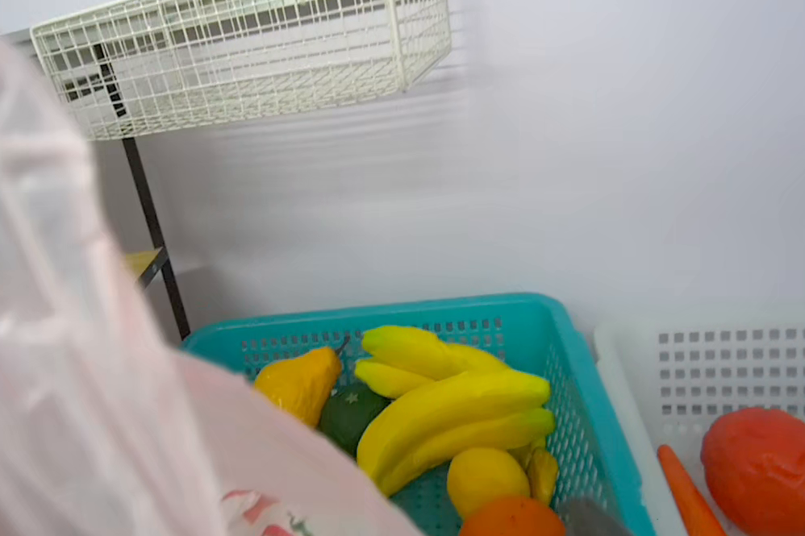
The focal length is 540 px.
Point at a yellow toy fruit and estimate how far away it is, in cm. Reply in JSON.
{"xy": [486, 474], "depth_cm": 38.6}
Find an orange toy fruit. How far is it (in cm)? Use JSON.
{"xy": [771, 467], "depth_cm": 33.0}
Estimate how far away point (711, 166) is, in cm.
42.1
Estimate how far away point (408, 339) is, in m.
0.46
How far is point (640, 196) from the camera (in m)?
0.45
